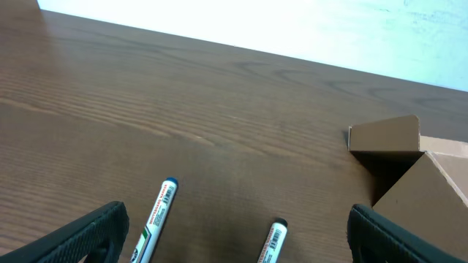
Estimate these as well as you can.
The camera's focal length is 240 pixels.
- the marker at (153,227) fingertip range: 15.2 centimetres.
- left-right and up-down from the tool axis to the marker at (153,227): Left 7.5 centimetres / down 10.2 centimetres.
